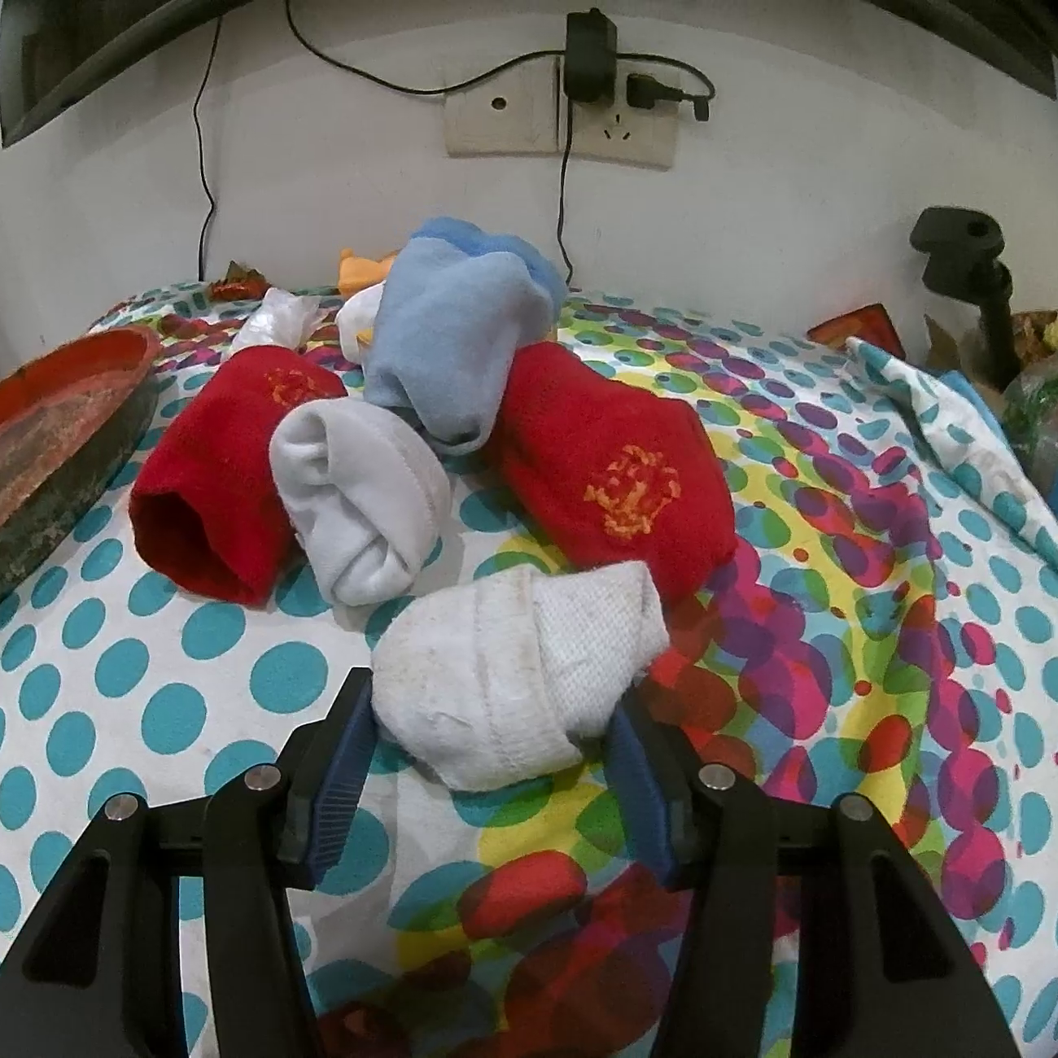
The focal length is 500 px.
In the frame, which way do you look from the blue sock at (456, 343) to find the rolled white sock at (513, 676): down or up?
A) up
B) down
Answer: B) down
Considering only the image's vertical axis, to reach the pale grey sock at (359, 497), which way does the rolled white sock at (513, 676) need to move?
A) up
B) down
Answer: A) up
